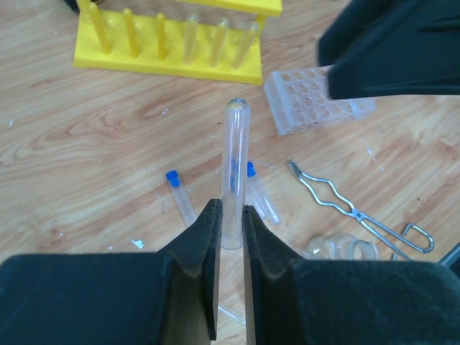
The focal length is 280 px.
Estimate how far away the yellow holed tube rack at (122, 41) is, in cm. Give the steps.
True size ≈ 22.8 cm
Edge pixels: (77, 33), (260, 51)
Apparent size = √((260 - 77)² + (51 - 33)²) = 184 px
Depth = focal length × true size / apparent size = 280 × 22.8 / 184 = 34.7 cm
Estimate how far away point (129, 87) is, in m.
0.34
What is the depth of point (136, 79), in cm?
34.9
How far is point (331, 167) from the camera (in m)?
0.38
